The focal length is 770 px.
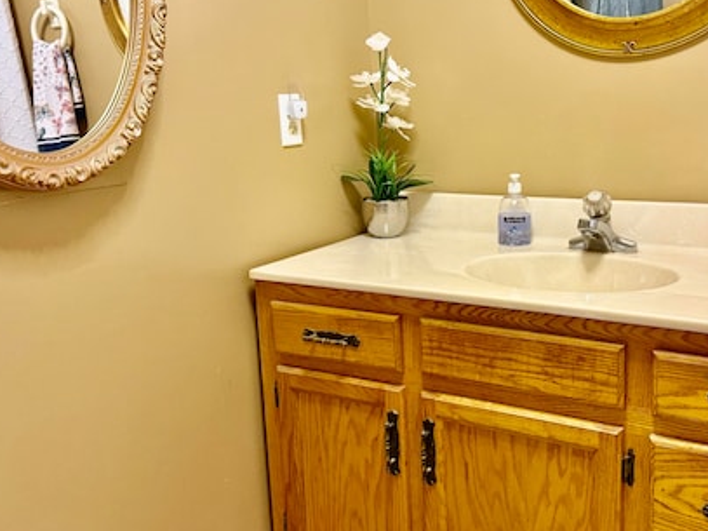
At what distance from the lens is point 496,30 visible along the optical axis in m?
1.90

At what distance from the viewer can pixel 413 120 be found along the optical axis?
2.09 metres

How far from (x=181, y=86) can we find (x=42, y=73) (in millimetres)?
335

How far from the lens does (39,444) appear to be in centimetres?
138

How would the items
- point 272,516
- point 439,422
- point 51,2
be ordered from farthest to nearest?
point 272,516 → point 439,422 → point 51,2

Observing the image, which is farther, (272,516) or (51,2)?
(272,516)

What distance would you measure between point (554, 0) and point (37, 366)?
1361 millimetres

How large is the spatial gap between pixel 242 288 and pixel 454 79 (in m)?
0.78

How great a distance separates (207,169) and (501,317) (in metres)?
0.71

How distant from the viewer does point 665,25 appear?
165 centimetres

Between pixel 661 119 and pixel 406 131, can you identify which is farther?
pixel 406 131

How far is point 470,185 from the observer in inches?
79.9

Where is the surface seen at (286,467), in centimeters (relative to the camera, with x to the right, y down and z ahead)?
(-16, 47, 182)

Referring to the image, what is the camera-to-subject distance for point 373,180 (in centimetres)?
199

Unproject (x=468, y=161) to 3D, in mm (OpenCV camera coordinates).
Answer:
(306, -278, 2016)

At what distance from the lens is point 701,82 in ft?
5.40

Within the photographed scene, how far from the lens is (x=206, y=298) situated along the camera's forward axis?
1.69m

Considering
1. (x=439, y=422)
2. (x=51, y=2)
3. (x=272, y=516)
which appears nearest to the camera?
(x=51, y=2)

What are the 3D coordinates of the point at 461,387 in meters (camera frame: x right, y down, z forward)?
(0.22, 0.24, 1.52)

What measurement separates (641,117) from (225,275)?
1.02m

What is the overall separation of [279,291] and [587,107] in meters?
0.85

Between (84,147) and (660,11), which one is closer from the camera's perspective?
(84,147)

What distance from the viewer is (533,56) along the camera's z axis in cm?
186
